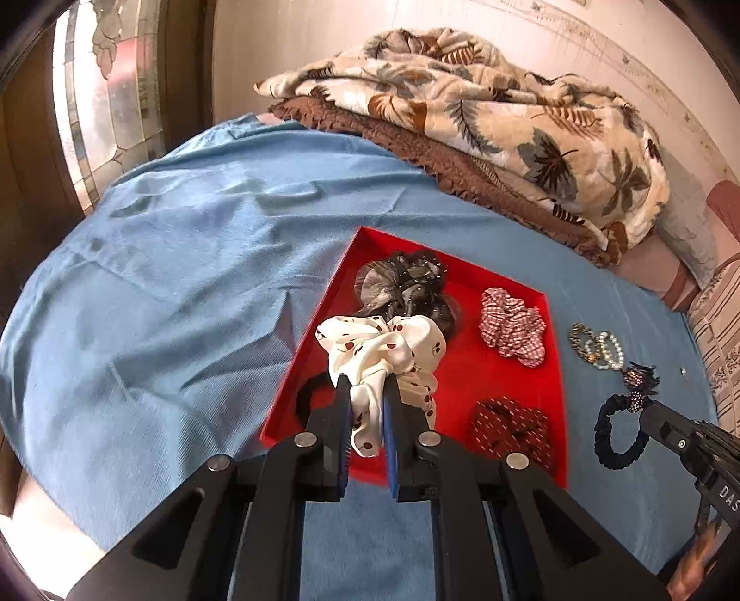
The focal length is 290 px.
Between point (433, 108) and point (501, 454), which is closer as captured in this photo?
point (501, 454)

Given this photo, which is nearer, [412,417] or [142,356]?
[412,417]

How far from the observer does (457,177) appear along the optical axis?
0.476 m

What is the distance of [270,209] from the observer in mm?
321

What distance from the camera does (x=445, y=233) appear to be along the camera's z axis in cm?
38.7

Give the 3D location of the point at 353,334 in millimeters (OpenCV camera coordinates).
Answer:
(-7, 12, 136)

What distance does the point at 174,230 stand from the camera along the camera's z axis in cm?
29.0

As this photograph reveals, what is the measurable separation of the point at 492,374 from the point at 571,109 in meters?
0.568

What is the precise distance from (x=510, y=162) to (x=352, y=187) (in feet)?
0.915

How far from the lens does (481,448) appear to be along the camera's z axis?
18.0 cm

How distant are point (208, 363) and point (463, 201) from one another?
0.477m

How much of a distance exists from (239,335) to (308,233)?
0.508 feet

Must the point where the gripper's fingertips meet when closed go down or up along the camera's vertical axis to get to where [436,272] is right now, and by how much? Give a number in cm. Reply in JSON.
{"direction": "up", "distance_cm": 6.8}

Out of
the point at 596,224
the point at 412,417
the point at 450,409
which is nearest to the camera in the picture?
the point at 412,417

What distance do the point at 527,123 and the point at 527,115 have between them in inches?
1.06

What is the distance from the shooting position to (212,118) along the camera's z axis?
76.0 centimetres

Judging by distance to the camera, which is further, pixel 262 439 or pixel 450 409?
pixel 450 409

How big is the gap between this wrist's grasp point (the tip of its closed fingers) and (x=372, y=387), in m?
0.022

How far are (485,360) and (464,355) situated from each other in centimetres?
2.4

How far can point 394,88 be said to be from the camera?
0.447 meters

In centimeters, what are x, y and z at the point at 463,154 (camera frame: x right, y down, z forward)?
(17.5, -28.7, 44.7)

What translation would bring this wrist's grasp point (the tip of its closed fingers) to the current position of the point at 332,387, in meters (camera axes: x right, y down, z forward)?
(-0.027, 0.024, 0.080)

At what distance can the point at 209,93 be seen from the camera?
67.3 centimetres

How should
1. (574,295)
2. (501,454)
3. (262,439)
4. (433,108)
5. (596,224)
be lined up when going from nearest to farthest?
(262,439), (501,454), (574,295), (433,108), (596,224)

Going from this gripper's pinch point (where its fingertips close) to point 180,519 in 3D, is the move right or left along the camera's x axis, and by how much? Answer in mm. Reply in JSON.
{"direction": "left", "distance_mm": 46}

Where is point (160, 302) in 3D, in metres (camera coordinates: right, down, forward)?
(-0.205, -0.008, 0.226)

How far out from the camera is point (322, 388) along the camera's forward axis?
0.207 m
